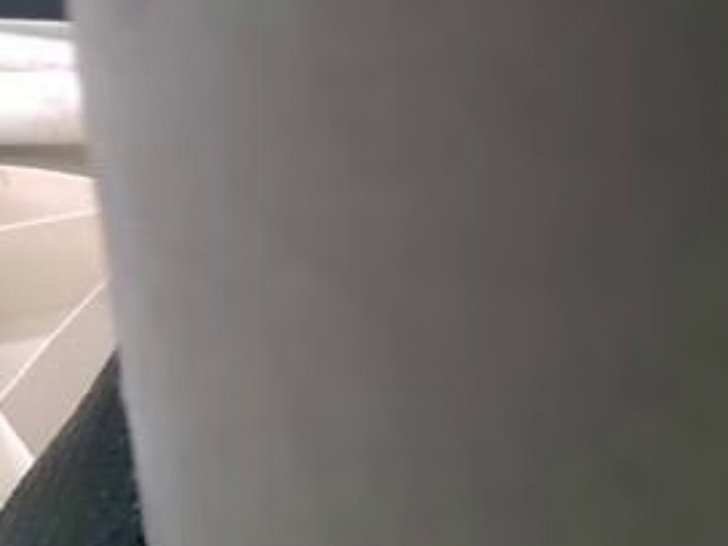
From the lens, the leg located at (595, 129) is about 5.0cm away.
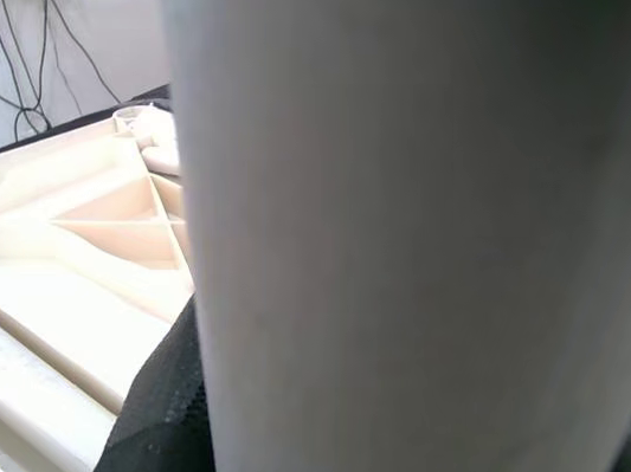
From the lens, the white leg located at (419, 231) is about 5.3cm away.
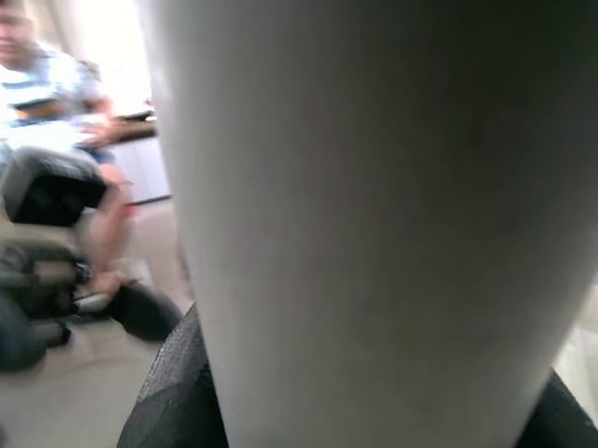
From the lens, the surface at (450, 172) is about 4.2cm away.
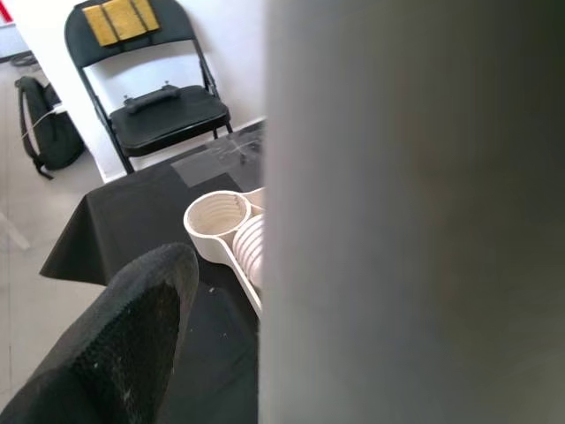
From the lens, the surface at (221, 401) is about 23.6cm away.
